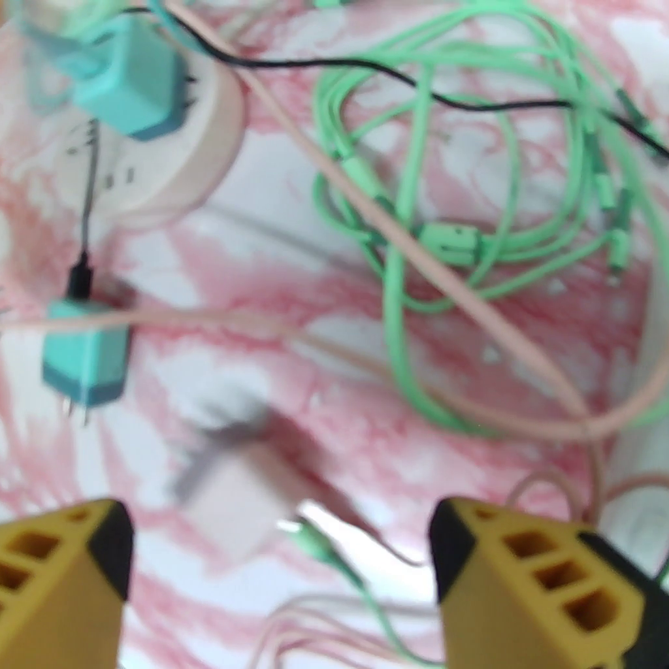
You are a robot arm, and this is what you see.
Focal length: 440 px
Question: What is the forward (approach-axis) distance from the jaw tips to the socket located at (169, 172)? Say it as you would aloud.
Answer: one hundred eighteen millimetres

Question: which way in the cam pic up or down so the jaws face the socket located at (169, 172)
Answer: up

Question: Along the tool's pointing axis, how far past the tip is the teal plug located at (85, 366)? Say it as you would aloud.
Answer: ninety-two millimetres

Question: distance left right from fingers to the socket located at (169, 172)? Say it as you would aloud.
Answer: forty-eight millimetres to the left

